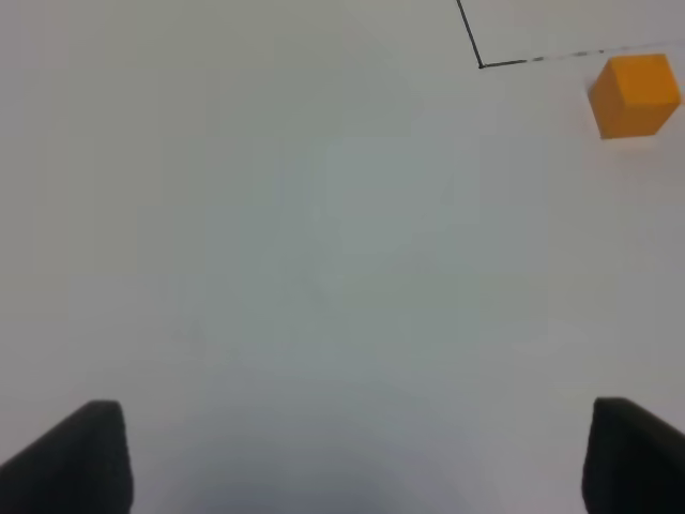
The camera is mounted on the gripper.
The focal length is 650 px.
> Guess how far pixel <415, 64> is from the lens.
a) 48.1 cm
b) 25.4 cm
a)
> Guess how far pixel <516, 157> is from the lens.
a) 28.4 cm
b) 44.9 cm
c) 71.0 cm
b)
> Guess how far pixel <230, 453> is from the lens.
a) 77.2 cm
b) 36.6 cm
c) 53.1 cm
b)
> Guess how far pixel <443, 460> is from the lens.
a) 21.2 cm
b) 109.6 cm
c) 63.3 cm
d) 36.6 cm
d)
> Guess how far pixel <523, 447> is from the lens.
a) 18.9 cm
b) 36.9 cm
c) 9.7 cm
b)
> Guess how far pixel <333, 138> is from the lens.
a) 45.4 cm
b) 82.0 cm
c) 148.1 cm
a)
